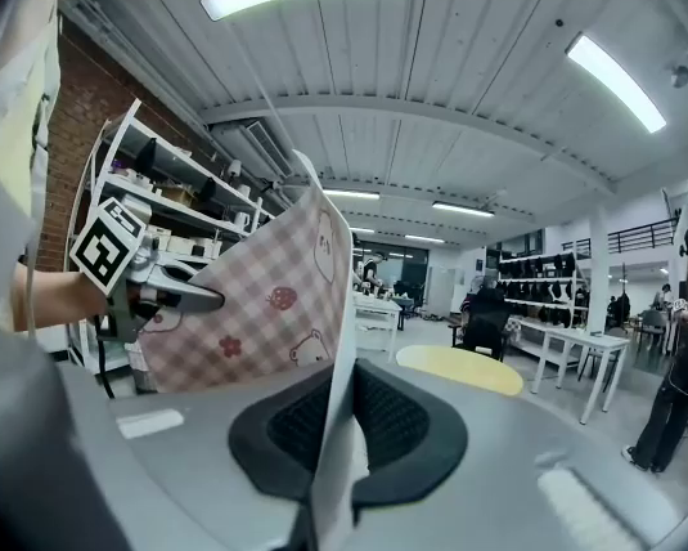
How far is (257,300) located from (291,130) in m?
2.891

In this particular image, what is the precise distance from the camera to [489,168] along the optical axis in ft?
7.095

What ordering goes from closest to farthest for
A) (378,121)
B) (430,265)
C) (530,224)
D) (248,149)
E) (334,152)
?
(378,121) → (248,149) → (334,152) → (530,224) → (430,265)

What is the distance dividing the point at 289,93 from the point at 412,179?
2345 mm

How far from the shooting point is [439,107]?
4.685 ft

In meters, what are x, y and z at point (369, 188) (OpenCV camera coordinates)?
(0.482, -1.653, 3.460)

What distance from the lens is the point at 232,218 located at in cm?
279.4

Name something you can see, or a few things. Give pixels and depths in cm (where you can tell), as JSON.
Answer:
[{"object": "table", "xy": [458, 367]}, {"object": "cloth", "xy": [270, 300], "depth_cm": 26.2}]

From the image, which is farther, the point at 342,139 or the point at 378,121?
the point at 342,139

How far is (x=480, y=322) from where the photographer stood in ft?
6.469

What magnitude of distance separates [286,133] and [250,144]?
0.617 metres

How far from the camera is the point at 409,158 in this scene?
8.159 ft

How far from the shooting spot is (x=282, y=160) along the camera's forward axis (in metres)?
2.659

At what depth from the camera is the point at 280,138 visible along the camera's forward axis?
240.0cm

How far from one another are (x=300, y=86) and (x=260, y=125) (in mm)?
700

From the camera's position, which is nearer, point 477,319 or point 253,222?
point 477,319

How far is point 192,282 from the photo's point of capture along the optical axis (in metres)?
0.225

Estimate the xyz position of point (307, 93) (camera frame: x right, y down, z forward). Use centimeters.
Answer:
(-41.0, -192.1, 156.5)
